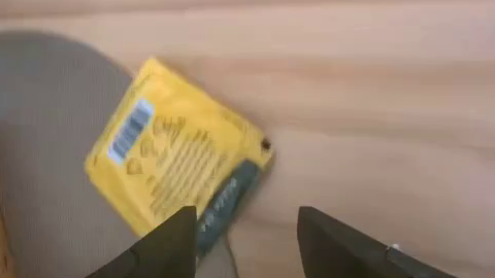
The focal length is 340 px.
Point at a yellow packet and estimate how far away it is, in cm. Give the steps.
Position in the image: (182, 154)
Edge pixels: (131, 227), (215, 101)
Size in the image = √((215 − 131)² + (227 − 101)²) = 151 px
Actual size ≈ 6.6 cm
Distance from the camera = focal length × actual size / size in the image = 340 × 6.6 / 151 = 14.9 cm
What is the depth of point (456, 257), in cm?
10.2
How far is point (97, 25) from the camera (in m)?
0.18
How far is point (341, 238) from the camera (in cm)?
8.1
